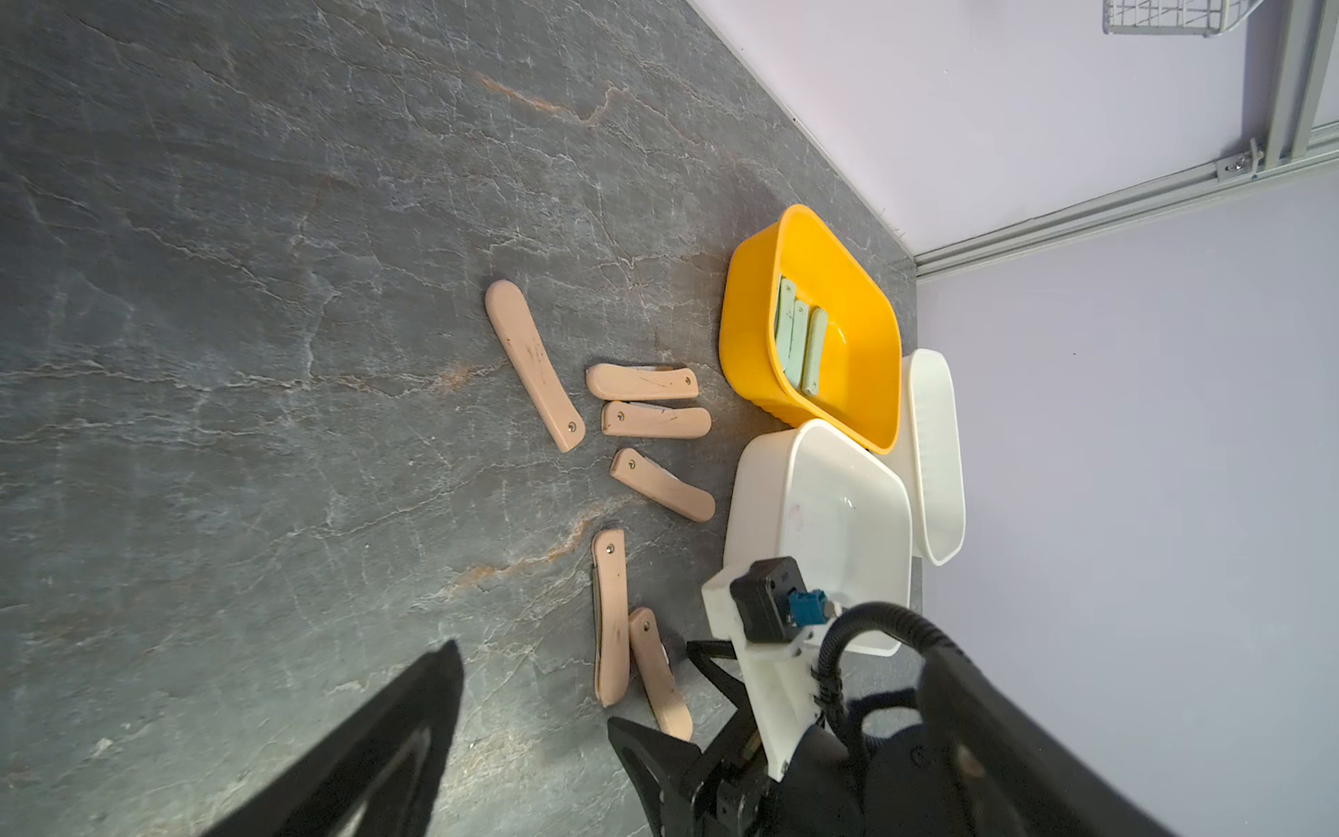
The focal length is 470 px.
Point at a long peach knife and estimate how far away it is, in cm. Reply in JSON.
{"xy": [504, 300], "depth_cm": 26.5}
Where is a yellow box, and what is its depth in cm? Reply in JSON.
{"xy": [797, 251], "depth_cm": 44.6}
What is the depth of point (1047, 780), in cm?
6.3
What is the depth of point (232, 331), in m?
0.193
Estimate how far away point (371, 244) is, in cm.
23.0
